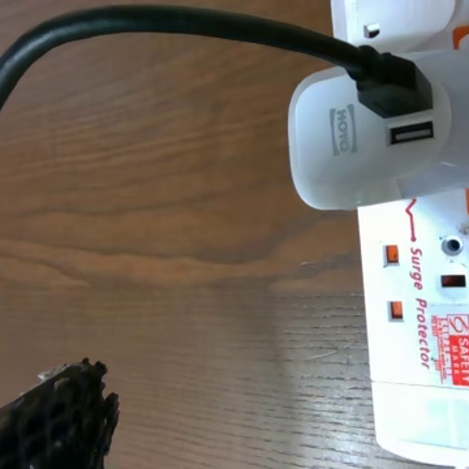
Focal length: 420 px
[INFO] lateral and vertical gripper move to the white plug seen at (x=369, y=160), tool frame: 23 mm to the right; 35 mm up
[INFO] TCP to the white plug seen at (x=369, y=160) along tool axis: 62 mm
